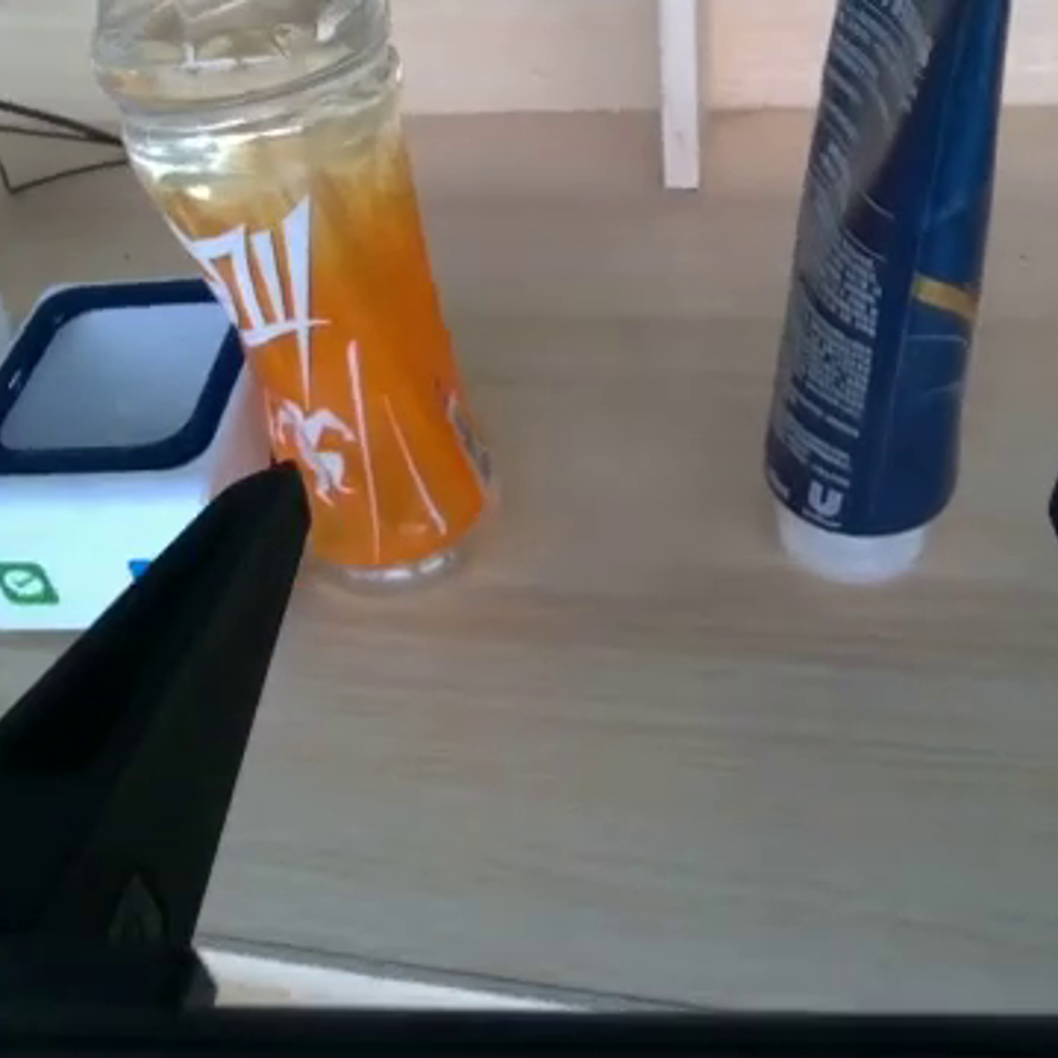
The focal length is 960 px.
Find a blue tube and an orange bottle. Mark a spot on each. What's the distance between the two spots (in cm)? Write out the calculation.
Blue tube: pixel (874, 295), depth ≈ 22.0 cm
Orange bottle: pixel (315, 371), depth ≈ 24.8 cm
Gap in the image plane ≈ 13.7 cm
Depth gap = 24.8 - 22.0 = 2.8 cm
Total distance = √(gap in the image plane² + depth gap²) = √(13.7² + 2.8²) = 14.0 cm
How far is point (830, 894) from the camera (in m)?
0.233
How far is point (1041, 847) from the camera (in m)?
0.235
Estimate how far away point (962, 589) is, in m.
0.289
